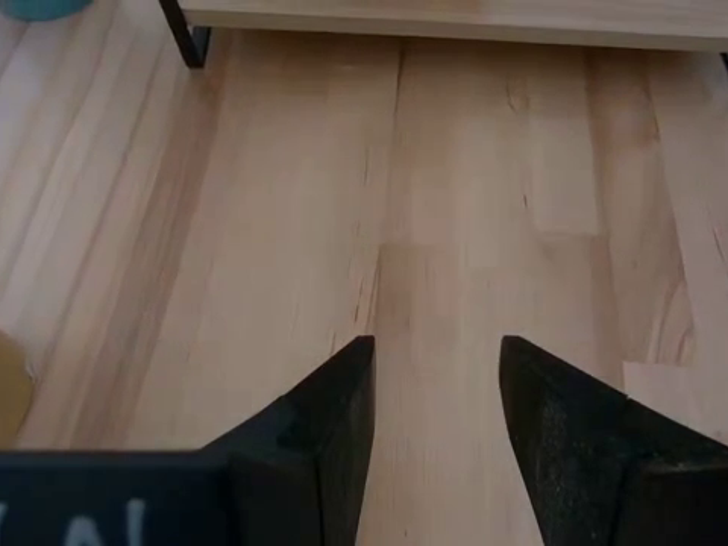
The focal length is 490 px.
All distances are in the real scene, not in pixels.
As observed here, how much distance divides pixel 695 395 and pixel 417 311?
0.16 m

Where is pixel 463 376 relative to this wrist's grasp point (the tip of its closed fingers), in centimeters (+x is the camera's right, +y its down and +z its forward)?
(3.5, 3.5, 15.0)

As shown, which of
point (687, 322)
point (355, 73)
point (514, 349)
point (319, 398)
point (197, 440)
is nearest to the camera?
point (319, 398)

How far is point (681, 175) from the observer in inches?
12.38

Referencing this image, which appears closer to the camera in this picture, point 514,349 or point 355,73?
point 514,349

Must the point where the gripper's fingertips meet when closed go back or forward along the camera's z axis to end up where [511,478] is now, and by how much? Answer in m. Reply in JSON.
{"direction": "forward", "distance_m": 0.129}

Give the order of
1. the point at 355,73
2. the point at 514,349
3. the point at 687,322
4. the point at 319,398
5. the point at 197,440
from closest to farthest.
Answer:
1. the point at 319,398
2. the point at 514,349
3. the point at 197,440
4. the point at 687,322
5. the point at 355,73

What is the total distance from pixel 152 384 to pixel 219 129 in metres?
0.16

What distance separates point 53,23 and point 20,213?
0.502ft

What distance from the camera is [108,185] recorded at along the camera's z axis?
0.994 feet

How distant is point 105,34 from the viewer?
0.35 meters

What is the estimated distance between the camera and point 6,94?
0.33 meters

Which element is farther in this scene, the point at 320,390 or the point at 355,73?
the point at 355,73

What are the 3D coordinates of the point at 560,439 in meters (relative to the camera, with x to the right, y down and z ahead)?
(0.031, 0.026, 0.075)

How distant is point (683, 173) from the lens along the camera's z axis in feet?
1.03

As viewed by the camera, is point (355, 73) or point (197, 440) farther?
point (355, 73)

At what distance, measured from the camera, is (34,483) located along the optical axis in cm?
3.5

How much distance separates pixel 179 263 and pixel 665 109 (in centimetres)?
34.3

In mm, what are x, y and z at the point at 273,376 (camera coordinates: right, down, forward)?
(-46, 54, 257)

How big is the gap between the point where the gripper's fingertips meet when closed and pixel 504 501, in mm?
163

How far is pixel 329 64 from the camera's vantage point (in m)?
0.35

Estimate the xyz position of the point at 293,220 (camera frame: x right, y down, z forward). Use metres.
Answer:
(-0.041, -0.031, 0.295)

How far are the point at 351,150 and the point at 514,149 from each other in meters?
0.11

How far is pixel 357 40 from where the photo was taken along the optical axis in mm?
356

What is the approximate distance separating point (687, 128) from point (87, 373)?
407mm

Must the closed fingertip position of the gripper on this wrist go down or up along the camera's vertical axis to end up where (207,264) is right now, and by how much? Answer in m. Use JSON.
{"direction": "up", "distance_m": 0.025}

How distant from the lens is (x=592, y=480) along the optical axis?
65mm
